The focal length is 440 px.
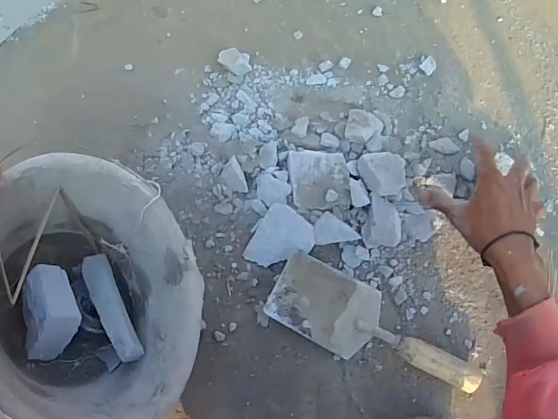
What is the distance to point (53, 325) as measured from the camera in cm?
42.3

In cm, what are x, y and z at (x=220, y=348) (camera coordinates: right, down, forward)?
(-7.8, 18.3, 55.3)

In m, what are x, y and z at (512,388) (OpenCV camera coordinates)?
(0.220, 0.155, 0.335)

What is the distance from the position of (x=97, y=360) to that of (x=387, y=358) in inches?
15.12

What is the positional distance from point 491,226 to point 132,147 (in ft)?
1.666

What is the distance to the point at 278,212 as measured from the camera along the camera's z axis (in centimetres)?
56.7

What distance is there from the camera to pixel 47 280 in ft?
1.429

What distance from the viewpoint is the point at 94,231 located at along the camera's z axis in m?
0.517

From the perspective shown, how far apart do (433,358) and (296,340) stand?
180 millimetres

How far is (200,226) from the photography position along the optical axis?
596 millimetres

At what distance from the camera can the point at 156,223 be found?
454 mm

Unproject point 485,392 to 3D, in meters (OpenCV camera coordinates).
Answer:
(0.290, 0.239, 0.510)

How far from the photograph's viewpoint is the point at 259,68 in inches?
25.88

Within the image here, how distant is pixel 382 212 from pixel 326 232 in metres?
0.078

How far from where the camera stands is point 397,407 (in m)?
0.518

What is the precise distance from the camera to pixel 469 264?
1.821 ft
